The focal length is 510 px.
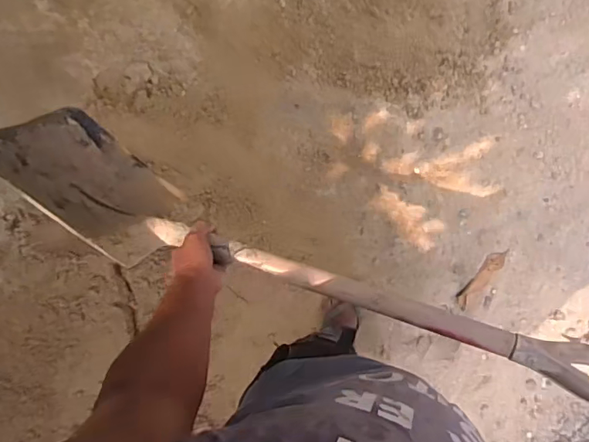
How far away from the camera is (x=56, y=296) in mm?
1352

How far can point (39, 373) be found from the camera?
52.42 inches

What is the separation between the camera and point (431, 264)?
4.969 ft

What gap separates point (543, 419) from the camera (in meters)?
1.440

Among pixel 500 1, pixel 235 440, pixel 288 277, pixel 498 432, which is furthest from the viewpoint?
pixel 500 1

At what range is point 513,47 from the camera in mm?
1617

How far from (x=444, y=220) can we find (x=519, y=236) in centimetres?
23.7

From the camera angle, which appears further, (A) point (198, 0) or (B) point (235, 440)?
(A) point (198, 0)

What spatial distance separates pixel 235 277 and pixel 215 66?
24.88 inches

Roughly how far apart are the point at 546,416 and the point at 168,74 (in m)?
1.505

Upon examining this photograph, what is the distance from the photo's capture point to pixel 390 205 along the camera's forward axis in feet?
5.031

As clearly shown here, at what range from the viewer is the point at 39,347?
1337mm

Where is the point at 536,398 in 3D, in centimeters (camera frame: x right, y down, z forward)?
(72.1, 52.7, 144.8)

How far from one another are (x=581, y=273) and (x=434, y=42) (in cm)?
83.8

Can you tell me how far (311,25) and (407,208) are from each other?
2.020ft

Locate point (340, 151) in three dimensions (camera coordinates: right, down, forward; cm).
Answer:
(14.2, -20.9, 154.8)

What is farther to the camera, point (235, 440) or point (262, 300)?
point (262, 300)

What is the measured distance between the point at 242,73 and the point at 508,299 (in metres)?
1.054

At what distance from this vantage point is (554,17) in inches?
64.34

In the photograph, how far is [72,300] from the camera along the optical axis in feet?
4.489

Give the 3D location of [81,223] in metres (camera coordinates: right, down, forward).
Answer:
(-0.316, 0.005, 0.779)

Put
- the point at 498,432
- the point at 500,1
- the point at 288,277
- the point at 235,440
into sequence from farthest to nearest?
1. the point at 500,1
2. the point at 498,432
3. the point at 288,277
4. the point at 235,440

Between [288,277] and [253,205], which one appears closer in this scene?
[288,277]
